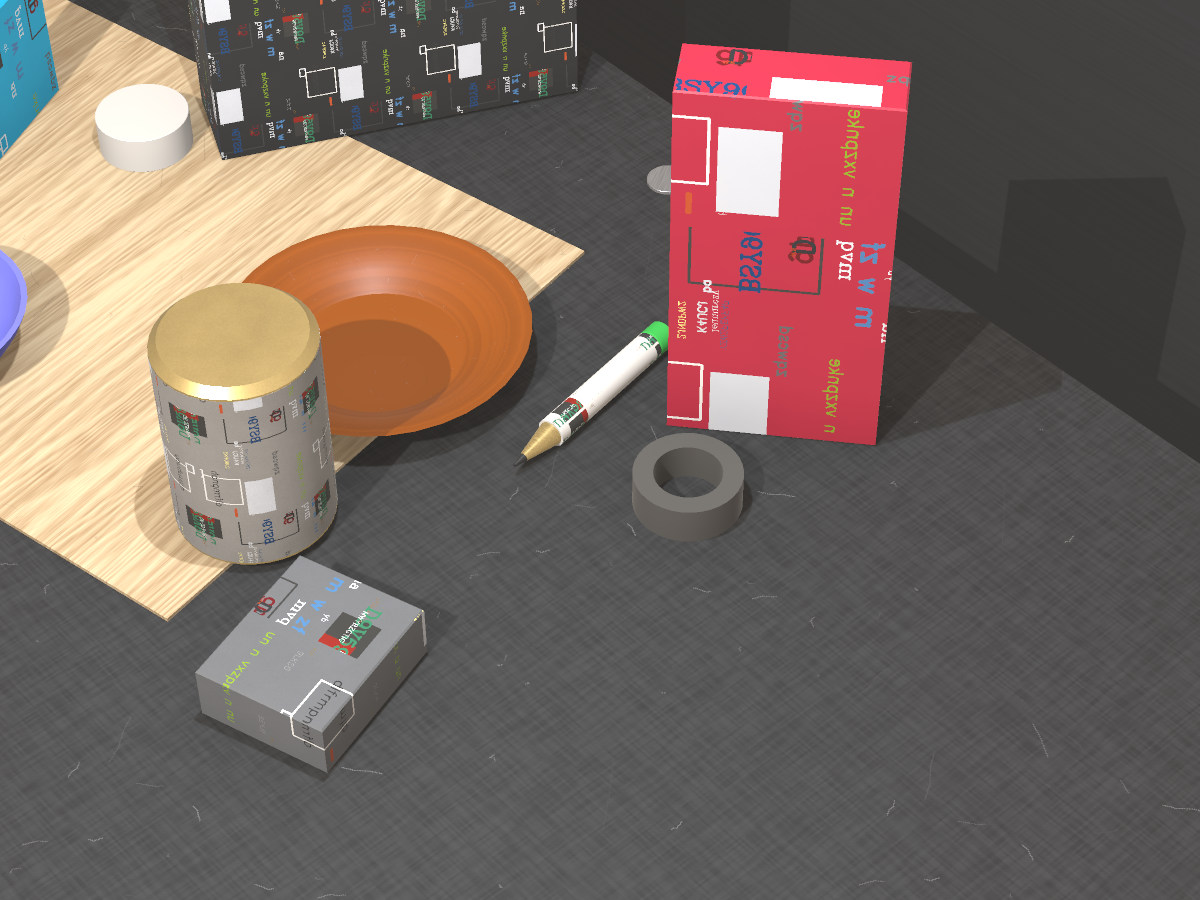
Camera distance of the can at x=244, y=422?
Answer: 1.13 m
Not the pixel distance, the real one: how far is the plate at x=405, y=323 from the spot at x=370, y=115?
Answer: 0.16 m
Work out which of the plate at x=405, y=323 and the spot at x=266, y=363 is closer to the camera.
Answer: the spot at x=266, y=363
